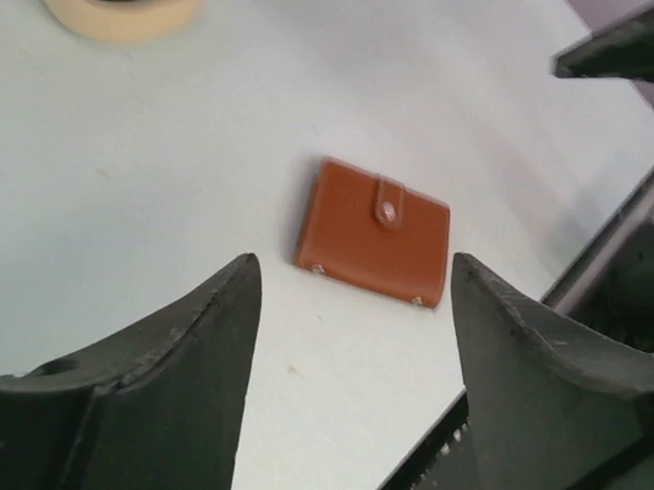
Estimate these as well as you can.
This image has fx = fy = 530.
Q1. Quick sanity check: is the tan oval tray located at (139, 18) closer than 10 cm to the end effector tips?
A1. No.

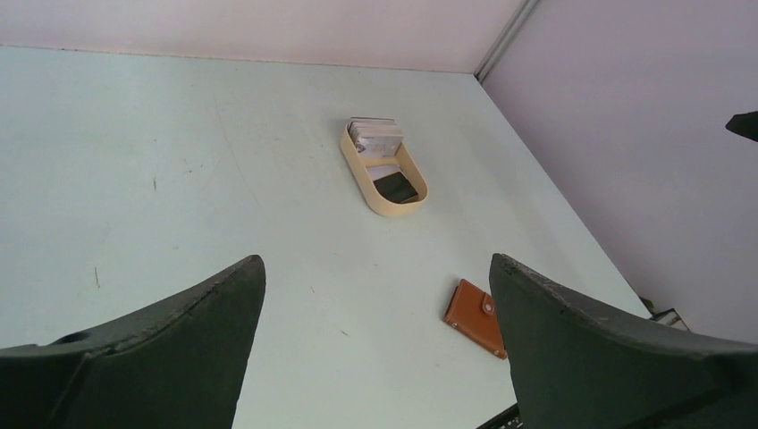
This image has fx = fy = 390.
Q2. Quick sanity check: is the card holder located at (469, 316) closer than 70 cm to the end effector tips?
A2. Yes.

